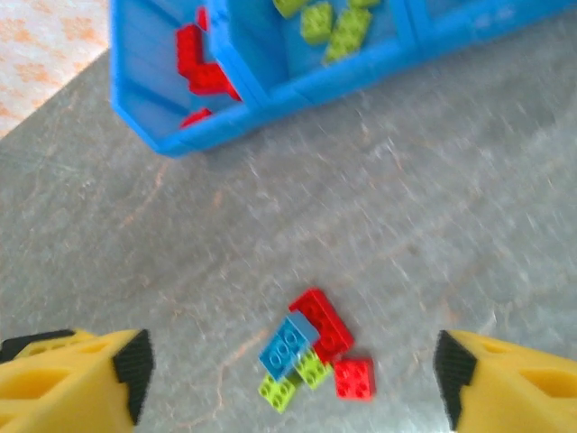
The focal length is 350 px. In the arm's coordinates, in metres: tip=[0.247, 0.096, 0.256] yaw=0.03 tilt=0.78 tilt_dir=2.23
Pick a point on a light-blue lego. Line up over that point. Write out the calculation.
Light-blue lego: at (293, 338)
Going straight down, the gripper lands at: (435, 290)
Offset right in the image ≈ -0.118 m
Offset up in the image ≈ -0.044 m
Image right, in the arm's axes = (cos(yaw), sin(yaw)) = (cos(0.03), sin(0.03)) = (1.000, 0.030)
Image up, in the arm's axes = (-sin(yaw), cos(yaw)) = (-0.030, 1.000)
Move = offset right × image right + offset up × image up = -0.118 × (1.000, 0.030) + (-0.044) × (-0.030, 1.000) = (-0.117, -0.048) m
New position = tip + move = (0.247, 0.096) + (-0.117, -0.048) = (0.130, 0.048) m
Length of the move = √((-0.117)² + (-0.048)²) = 0.126 m
Lined up already (within 0.02 m)? 0.126 ≥ 0.02, so no
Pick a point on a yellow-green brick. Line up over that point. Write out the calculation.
Yellow-green brick: at (311, 369)
Going straight down, the gripper lands at: (435, 290)
Offset right in the image ≈ -0.114 m
Offset up in the image ≈ -0.077 m
Image right, in the arm's axes = (cos(yaw), sin(yaw)) = (cos(0.03), sin(0.03)) = (1.000, 0.030)
Image up, in the arm's axes = (-sin(yaw), cos(yaw)) = (-0.030, 1.000)
Move = offset right × image right + offset up × image up = -0.114 × (1.000, 0.030) + (-0.077) × (-0.030, 1.000) = (-0.112, -0.080) m
New position = tip + move = (0.247, 0.096) + (-0.112, -0.080) = (0.135, 0.016) m
Length of the move = √((-0.112)² + (-0.080)²) = 0.138 m
Lined up already (within 0.02 m)? 0.138 ≥ 0.02, so no
